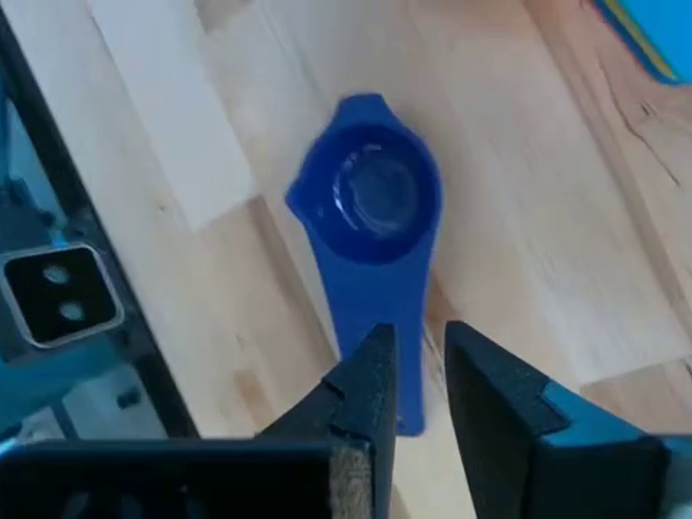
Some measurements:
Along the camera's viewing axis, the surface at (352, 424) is 2.4 inches out.
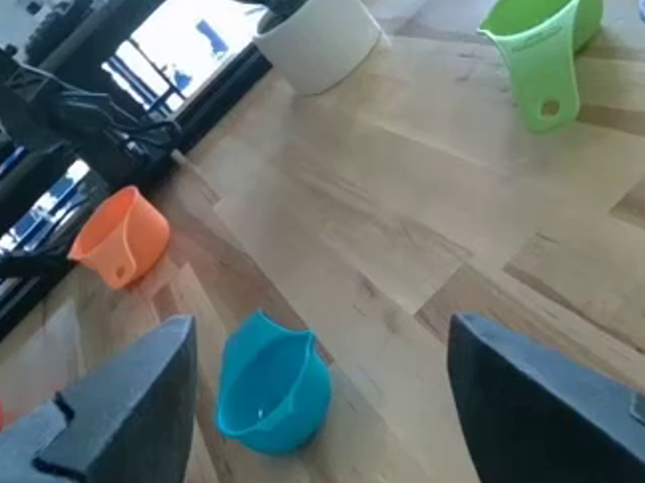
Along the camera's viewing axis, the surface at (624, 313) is 10.1 inches out.
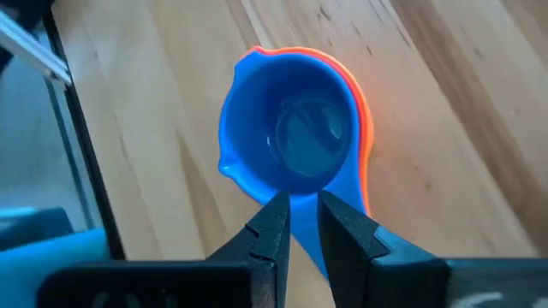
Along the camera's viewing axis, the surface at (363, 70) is 7.1 inches out.
